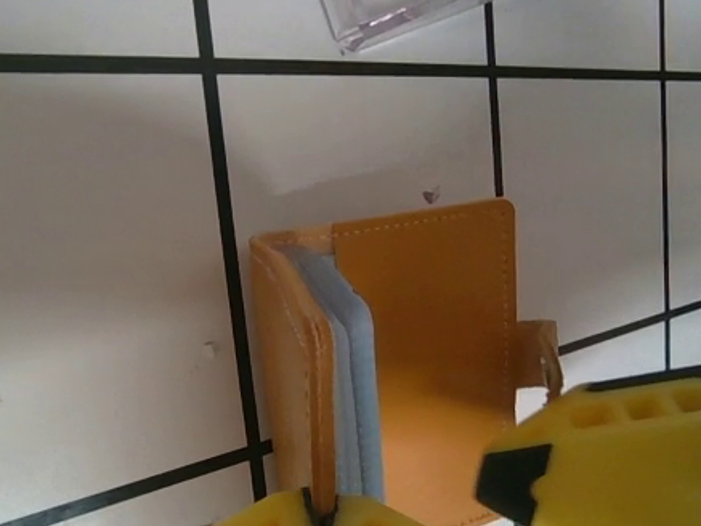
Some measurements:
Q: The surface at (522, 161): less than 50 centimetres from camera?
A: Yep
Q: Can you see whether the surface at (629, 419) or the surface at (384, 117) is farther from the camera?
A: Of the surface at (629, 419) and the surface at (384, 117), the one sitting further away is the surface at (384, 117).
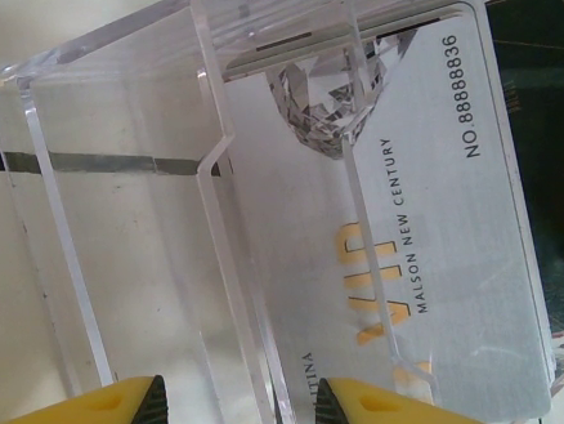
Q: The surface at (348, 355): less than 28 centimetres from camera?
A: Yep
